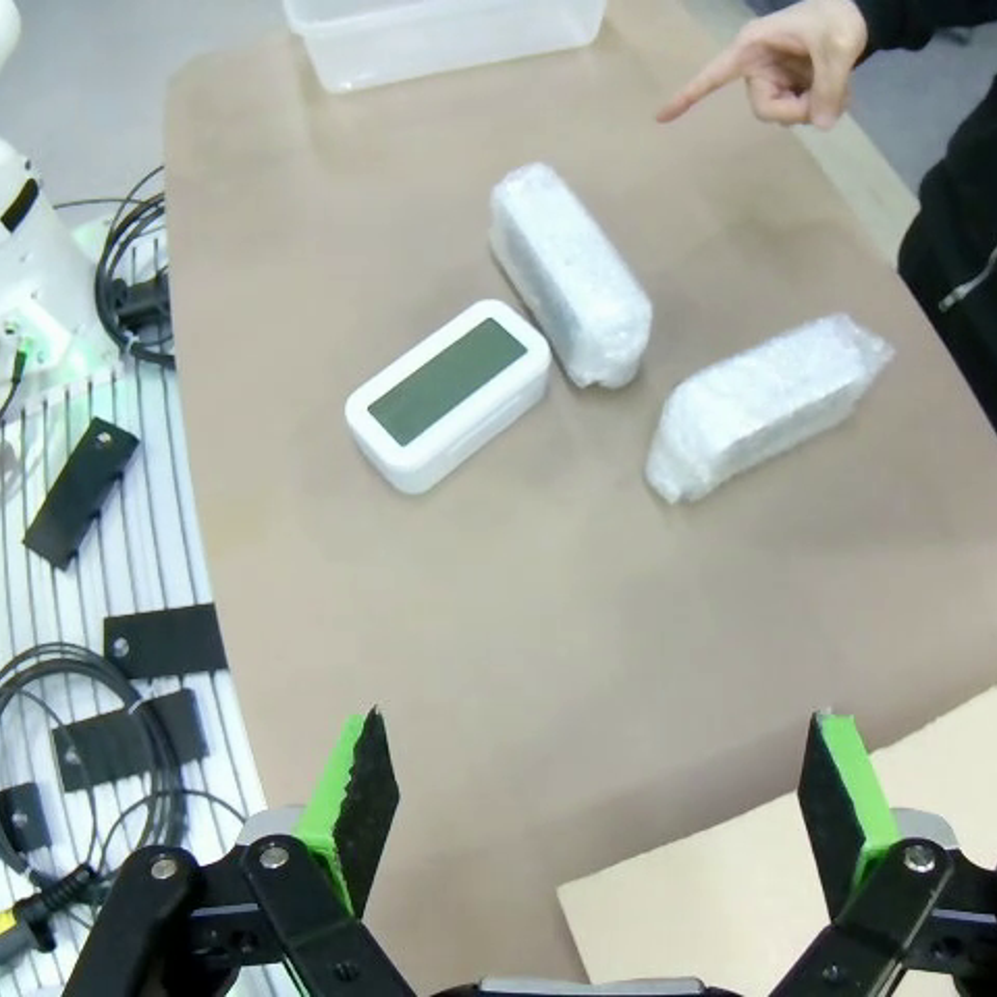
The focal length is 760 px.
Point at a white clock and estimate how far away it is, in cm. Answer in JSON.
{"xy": [445, 391], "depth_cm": 47.7}
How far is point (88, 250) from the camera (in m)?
0.727
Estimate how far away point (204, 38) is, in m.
2.061
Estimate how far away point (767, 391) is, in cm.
45.3
